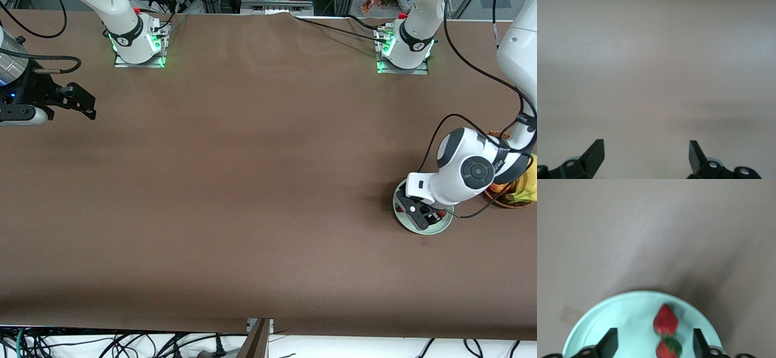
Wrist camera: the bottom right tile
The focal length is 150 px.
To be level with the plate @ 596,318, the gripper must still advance 0.027 meters.
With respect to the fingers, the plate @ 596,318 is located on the left.
